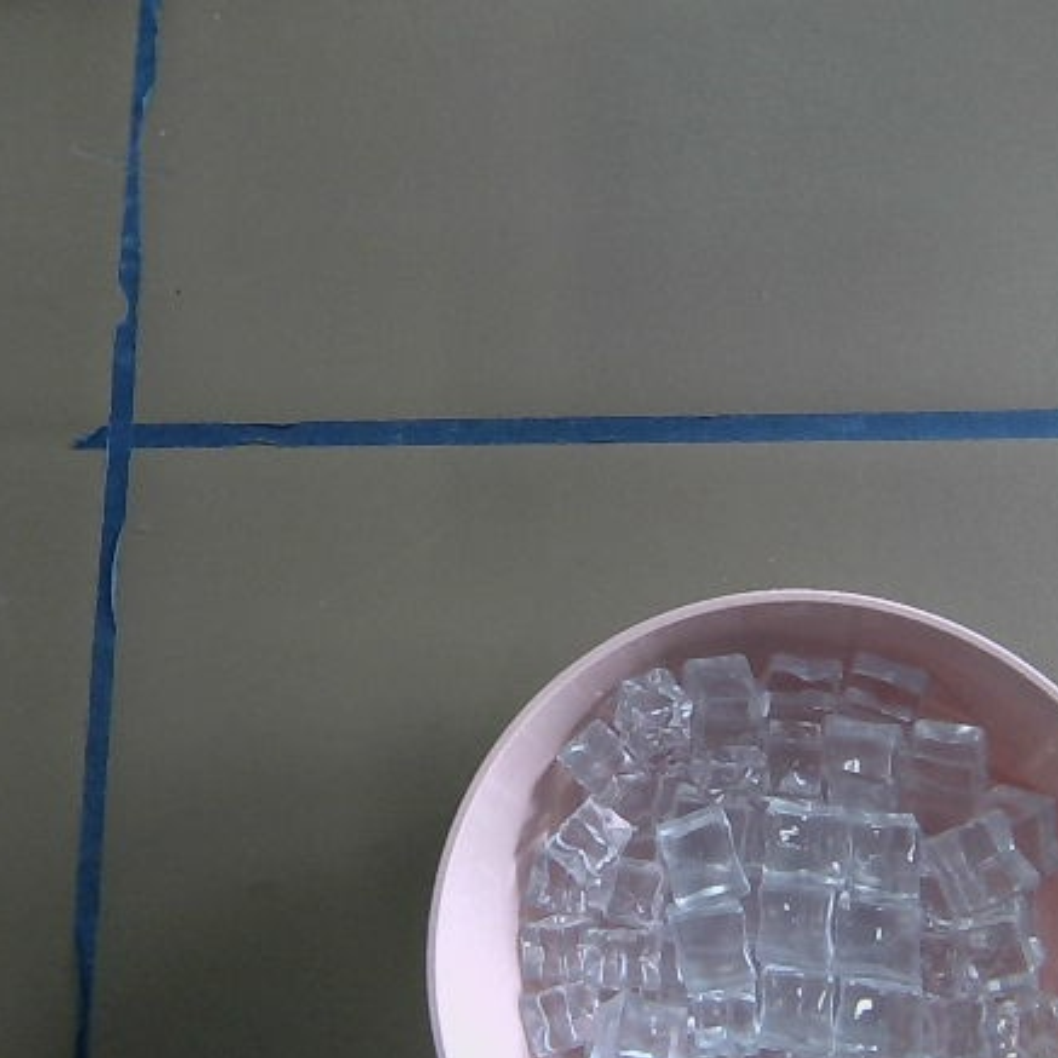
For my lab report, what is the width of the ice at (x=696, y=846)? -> About 2.2 cm
